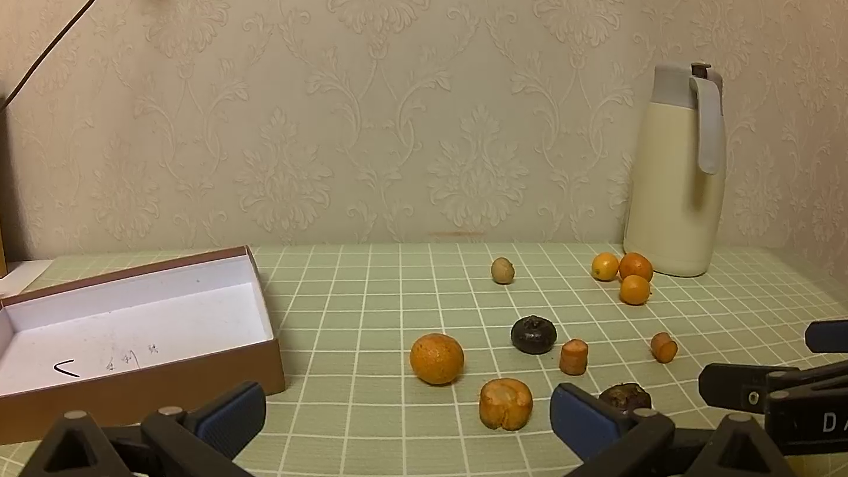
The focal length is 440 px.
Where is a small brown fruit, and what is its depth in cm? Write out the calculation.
Location: (504, 398)
Opposite edges: (479, 401), (532, 406)
Size in the image = √((532 - 479)² + (406 - 401)²) = 53 px
Real size ≈ 3.5 cm
Depth = focal length × real size / size in the image = 440 × 3.5 / 53 = 29.1 cm
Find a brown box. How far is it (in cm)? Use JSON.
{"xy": [121, 345], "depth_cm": 35.0}
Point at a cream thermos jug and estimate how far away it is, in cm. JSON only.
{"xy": [677, 175], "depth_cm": 44.4}
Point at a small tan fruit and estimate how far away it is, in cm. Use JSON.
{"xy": [504, 274], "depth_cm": 46.7}
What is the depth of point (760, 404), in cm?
12.1
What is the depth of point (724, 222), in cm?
60.8
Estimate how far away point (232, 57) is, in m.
0.490
